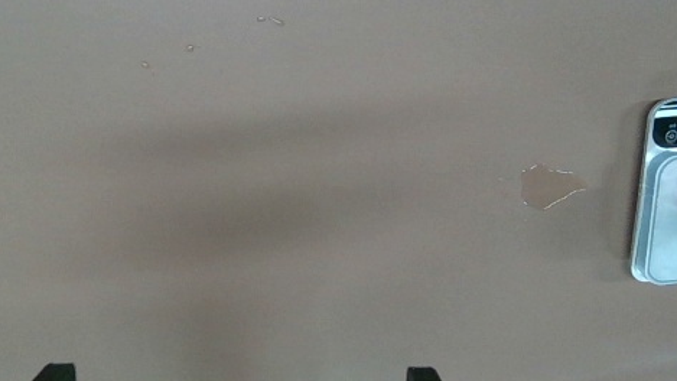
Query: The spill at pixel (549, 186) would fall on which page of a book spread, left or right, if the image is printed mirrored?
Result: left
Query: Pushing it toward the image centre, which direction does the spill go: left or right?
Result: left
